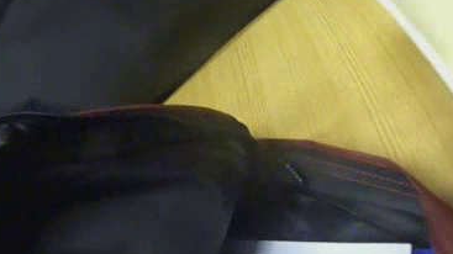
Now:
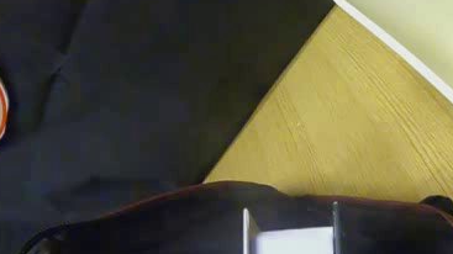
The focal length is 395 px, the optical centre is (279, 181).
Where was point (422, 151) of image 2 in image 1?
[379, 124]
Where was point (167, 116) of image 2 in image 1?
[121, 48]
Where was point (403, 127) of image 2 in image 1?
[361, 97]
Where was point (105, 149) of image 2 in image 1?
[51, 74]
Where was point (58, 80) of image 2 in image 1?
out of view
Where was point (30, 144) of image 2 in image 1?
out of view
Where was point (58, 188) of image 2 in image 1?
out of view
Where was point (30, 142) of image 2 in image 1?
out of view
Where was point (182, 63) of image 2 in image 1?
out of view
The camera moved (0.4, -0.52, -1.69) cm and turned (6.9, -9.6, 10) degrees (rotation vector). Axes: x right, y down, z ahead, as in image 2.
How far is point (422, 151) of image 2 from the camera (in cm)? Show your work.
In image 1: (379, 124)
Lens distortion: too large to triangulate
Estimated depth ≈ 35.8 cm
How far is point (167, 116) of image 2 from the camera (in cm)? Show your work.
In image 1: (121, 48)
Lens distortion: too large to triangulate
Estimated depth ≈ 57.3 cm
